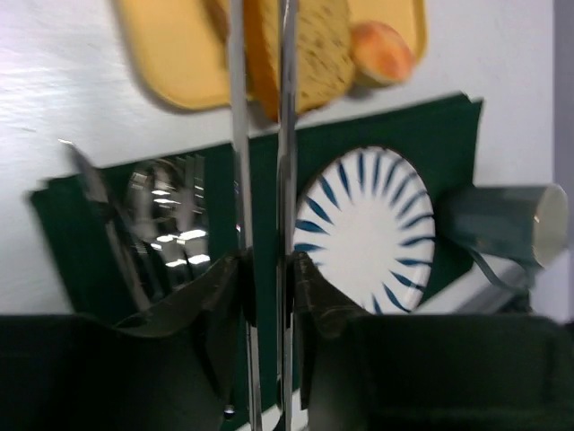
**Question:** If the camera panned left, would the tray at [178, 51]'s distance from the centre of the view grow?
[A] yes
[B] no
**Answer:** B

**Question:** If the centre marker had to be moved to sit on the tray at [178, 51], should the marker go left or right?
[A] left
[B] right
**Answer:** A

